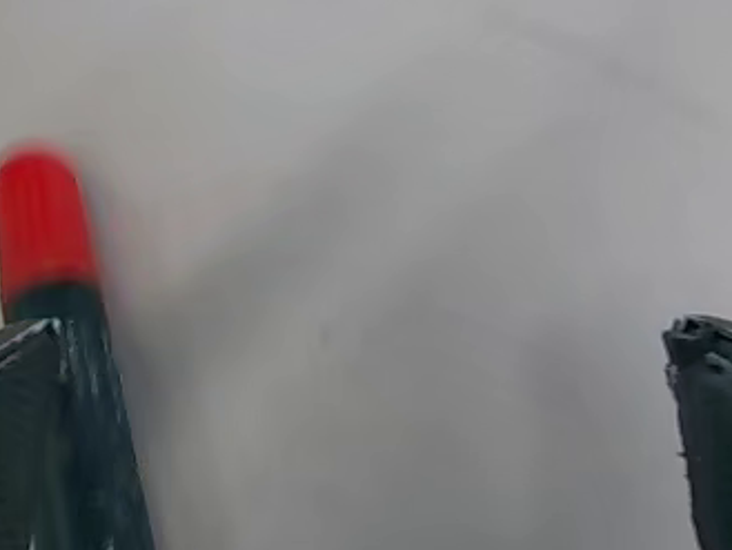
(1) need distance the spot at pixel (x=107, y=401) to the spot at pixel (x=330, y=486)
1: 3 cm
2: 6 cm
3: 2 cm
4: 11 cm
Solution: 1
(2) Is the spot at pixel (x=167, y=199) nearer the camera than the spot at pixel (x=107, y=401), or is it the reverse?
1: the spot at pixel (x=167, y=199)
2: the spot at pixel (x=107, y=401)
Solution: 2
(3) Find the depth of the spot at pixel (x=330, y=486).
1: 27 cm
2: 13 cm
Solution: 2
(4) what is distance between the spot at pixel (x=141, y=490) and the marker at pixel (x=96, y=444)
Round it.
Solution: 1 cm
